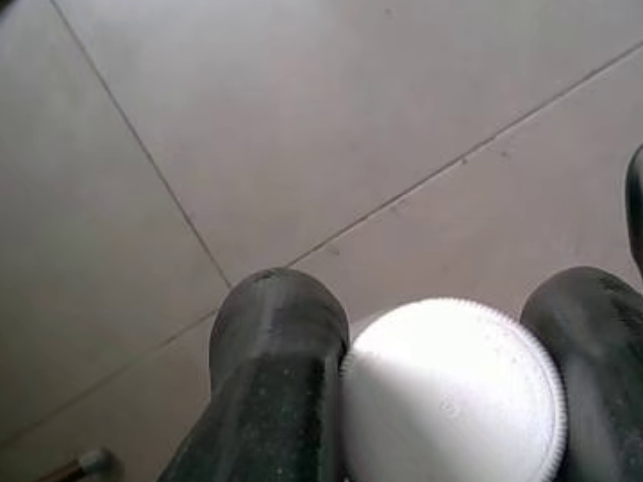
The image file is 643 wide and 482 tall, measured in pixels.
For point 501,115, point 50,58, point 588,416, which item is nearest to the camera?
point 588,416

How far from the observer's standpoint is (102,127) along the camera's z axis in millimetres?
735

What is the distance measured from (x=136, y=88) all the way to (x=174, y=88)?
0.040 meters

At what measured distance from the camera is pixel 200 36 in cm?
68.1

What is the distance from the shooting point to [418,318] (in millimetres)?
84

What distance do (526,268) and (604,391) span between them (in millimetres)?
572

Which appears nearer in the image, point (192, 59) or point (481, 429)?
point (481, 429)

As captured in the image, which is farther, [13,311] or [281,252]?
[13,311]

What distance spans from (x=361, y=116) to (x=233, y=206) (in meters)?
0.153

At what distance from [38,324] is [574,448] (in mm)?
832

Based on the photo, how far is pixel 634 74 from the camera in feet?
1.863

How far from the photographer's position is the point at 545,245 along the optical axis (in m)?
0.611

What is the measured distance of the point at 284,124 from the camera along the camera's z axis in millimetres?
670

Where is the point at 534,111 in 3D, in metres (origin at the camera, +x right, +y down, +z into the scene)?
(0.180, -0.109, 0.597)

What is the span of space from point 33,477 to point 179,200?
41.1 centimetres

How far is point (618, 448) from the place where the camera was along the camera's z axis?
62mm

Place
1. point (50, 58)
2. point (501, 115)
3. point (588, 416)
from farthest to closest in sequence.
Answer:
point (50, 58) > point (501, 115) > point (588, 416)

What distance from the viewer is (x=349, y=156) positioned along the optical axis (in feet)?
2.151

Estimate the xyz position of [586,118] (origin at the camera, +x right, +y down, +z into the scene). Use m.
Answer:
(0.220, -0.102, 0.585)

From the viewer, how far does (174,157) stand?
714mm

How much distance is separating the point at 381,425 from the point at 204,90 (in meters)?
0.642

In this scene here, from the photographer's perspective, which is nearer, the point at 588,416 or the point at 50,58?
the point at 588,416

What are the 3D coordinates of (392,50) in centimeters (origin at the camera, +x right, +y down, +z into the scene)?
(6.2, -16.4, 62.8)
